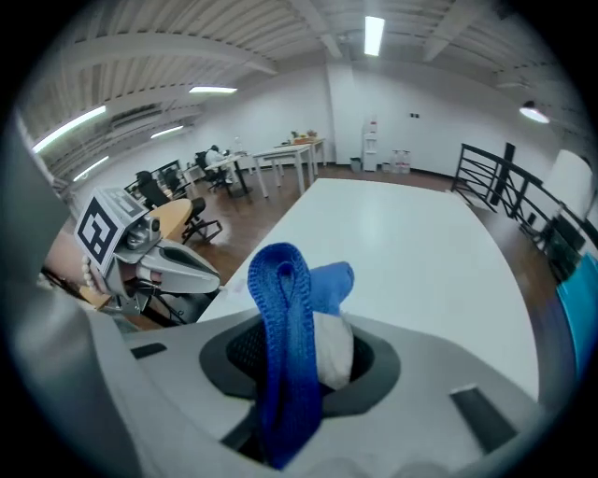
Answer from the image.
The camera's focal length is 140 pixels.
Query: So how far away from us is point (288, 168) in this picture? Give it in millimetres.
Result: 3699 mm
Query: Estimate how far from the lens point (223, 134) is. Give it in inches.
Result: 143.1 in
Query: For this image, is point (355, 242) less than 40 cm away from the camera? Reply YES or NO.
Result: YES
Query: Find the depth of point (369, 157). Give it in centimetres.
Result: 256.1 cm
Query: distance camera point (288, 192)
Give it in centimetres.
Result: 244.0 cm
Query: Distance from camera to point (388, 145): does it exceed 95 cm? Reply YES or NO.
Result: YES
